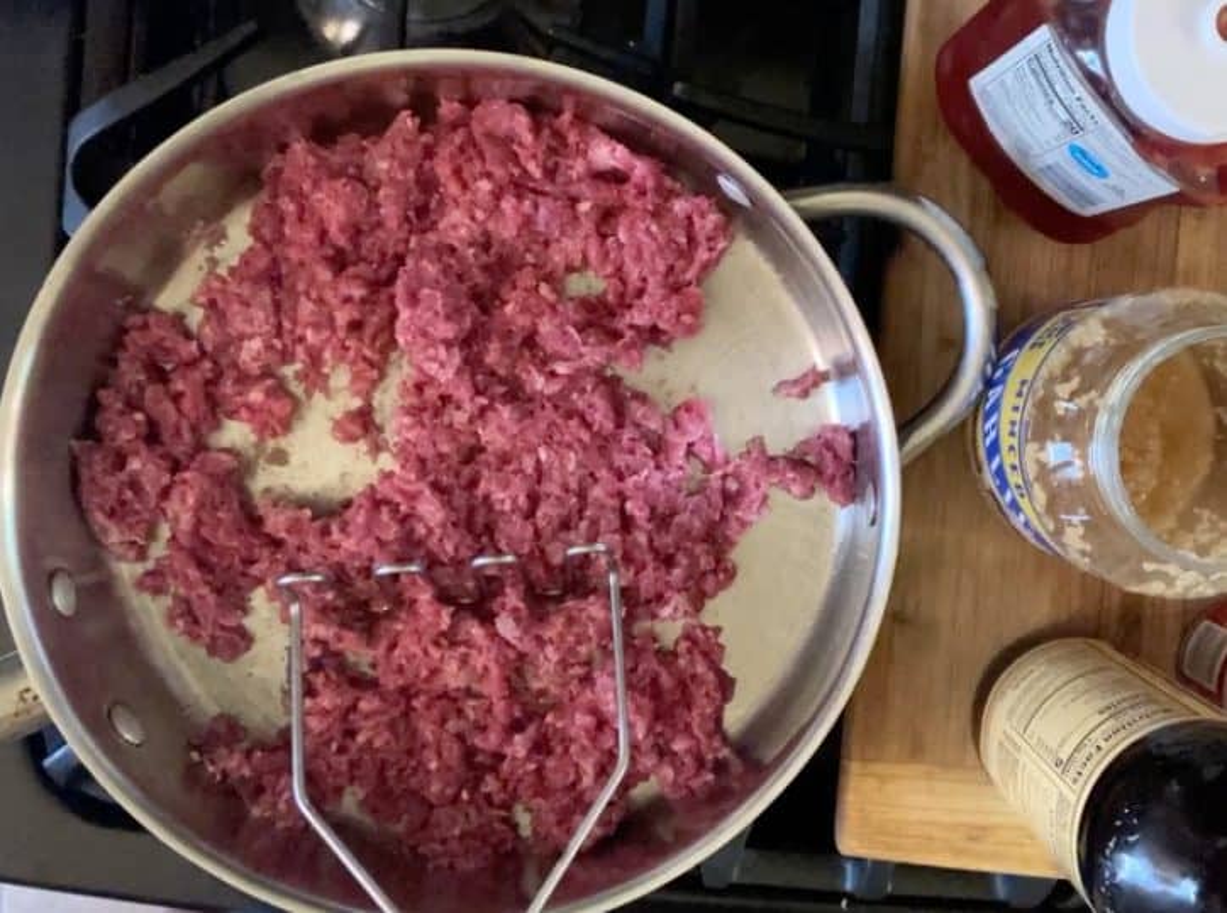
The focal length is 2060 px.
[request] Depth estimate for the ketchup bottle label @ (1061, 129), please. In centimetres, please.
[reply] About 62.7 cm.
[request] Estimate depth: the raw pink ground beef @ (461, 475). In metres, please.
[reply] About 0.694 m.
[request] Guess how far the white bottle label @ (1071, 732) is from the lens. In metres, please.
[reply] About 0.627 m.
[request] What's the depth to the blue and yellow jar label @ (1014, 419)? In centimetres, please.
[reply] About 64.6 cm.
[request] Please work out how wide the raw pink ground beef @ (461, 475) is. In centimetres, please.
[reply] About 25.1 cm.
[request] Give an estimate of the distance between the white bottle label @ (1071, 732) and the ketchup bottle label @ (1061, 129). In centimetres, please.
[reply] About 18.4 cm.
